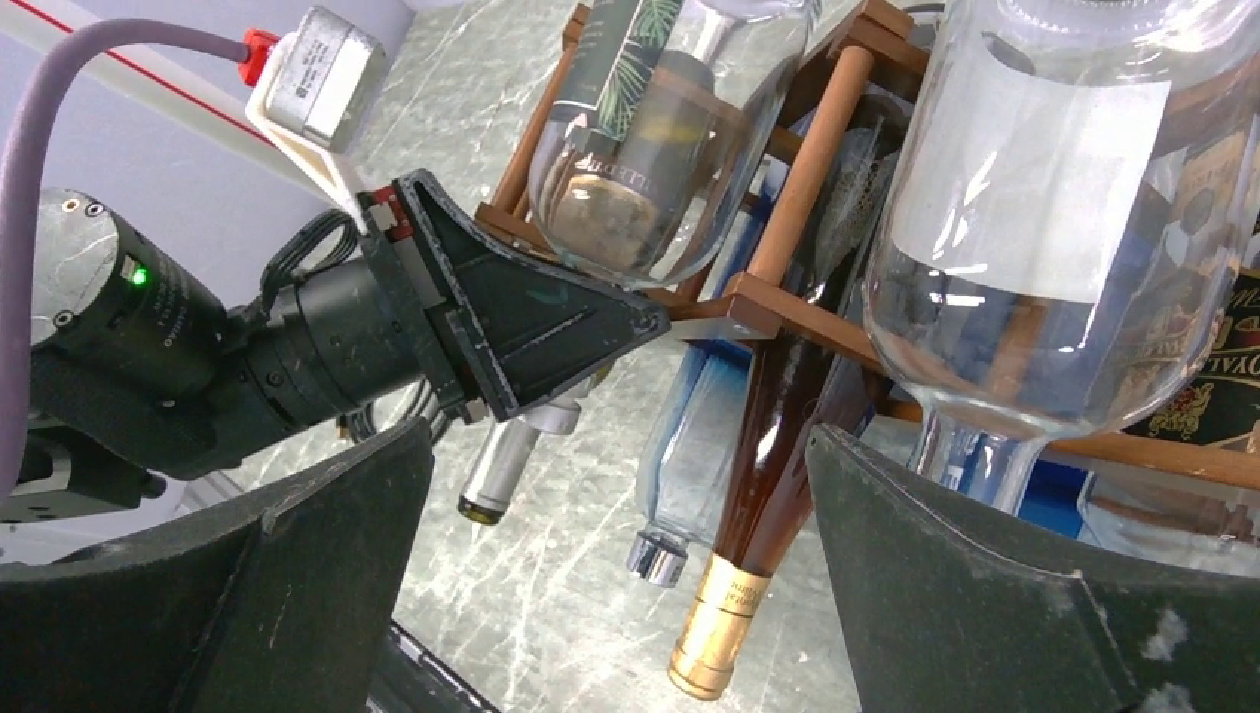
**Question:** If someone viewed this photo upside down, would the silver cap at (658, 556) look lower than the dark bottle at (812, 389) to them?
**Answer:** No.

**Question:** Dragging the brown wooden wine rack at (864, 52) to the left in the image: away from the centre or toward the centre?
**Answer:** Toward the centre.

